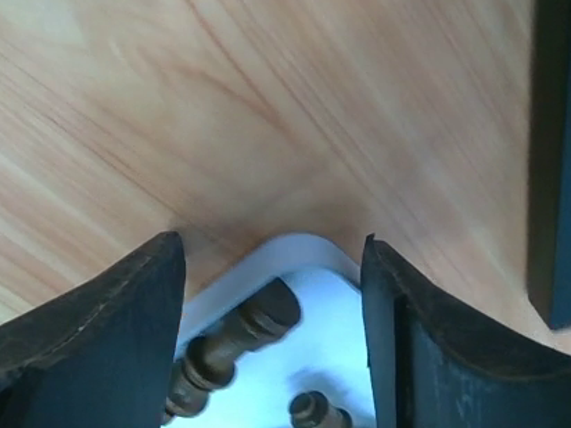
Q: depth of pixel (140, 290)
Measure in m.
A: 0.110
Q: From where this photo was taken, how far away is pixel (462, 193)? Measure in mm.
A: 151
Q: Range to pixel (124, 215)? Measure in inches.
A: 5.7
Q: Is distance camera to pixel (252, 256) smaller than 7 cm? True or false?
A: False
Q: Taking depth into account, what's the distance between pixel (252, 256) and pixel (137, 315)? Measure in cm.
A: 5.0
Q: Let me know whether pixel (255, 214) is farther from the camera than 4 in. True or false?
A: True
